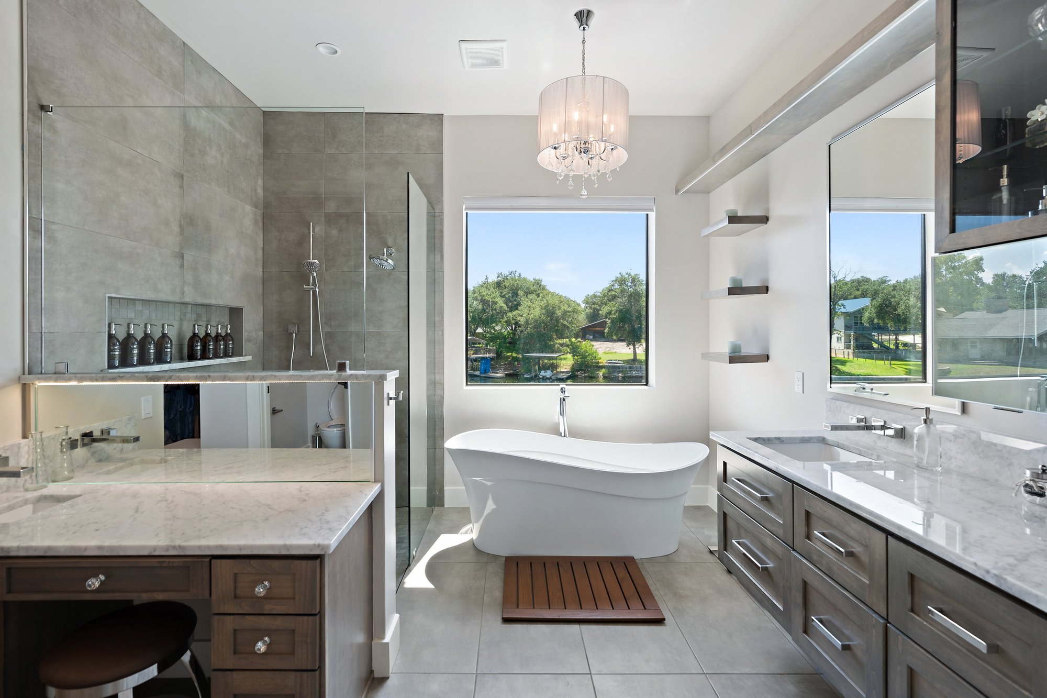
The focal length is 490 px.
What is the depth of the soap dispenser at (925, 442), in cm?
169.0
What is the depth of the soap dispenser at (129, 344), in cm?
206.8
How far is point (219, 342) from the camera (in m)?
2.119
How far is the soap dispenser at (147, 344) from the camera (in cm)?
211.9
